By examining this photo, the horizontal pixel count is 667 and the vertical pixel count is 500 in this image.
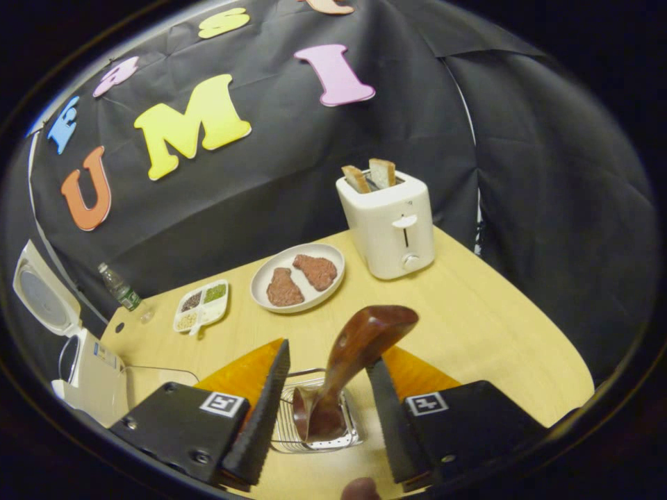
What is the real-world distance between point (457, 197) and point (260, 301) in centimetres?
78.7

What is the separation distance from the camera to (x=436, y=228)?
47.7cm

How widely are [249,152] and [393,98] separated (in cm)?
49.6

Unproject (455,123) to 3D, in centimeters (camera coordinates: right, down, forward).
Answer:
(44.8, -52.5, 58.8)

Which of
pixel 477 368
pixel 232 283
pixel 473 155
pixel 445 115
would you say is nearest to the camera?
pixel 477 368

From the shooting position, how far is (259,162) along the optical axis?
0.567 m

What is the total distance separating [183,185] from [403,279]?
0.656m

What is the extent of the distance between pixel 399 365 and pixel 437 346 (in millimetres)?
192

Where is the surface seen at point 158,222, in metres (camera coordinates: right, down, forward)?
(-0.558, -0.105, 0.544)

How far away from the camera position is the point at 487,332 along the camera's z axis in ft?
0.759

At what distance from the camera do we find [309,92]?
0.493 meters

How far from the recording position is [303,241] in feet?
2.323

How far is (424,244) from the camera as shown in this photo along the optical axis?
34.4 centimetres

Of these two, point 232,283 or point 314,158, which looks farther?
point 314,158

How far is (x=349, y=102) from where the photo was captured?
0.529 meters

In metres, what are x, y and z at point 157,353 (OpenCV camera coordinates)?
(-0.402, 0.267, 0.332)

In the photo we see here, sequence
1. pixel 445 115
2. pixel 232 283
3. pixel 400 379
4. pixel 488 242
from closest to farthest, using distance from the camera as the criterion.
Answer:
pixel 400 379, pixel 232 283, pixel 445 115, pixel 488 242

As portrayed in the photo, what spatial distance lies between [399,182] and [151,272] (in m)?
0.829

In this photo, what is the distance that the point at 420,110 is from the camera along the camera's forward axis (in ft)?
1.847

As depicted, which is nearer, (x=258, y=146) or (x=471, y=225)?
(x=258, y=146)

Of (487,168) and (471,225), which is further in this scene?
(471,225)

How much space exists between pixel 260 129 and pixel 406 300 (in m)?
0.611

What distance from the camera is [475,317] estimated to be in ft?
0.855
